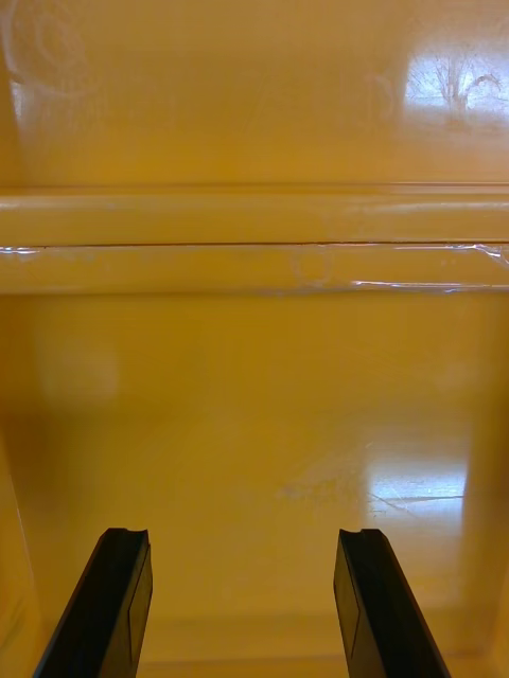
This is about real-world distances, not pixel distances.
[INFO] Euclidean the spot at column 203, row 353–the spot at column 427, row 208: 12.3 cm
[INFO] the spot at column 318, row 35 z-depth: 17.0 cm
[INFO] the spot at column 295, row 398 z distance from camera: 22.2 cm
